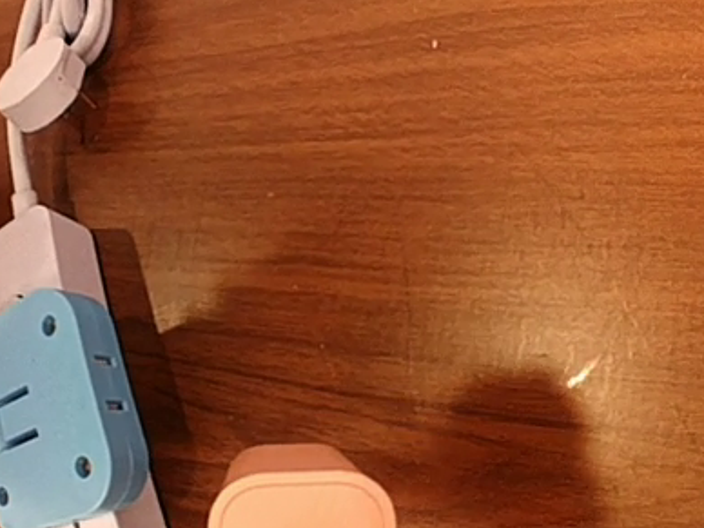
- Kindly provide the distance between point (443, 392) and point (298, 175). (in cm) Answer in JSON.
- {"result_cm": 8.1}
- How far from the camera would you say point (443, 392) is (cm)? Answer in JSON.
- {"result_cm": 16.5}
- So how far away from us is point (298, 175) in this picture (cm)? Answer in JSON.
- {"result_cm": 19.3}
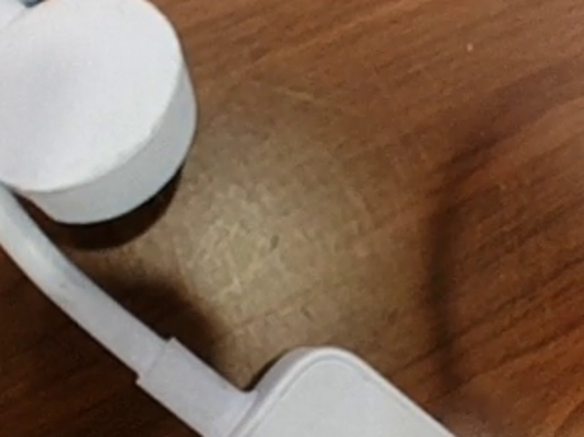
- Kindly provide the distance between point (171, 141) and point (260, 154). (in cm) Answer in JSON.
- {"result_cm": 3.6}
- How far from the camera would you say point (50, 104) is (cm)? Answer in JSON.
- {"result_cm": 8.9}
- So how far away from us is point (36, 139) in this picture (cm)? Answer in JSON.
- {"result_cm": 8.7}
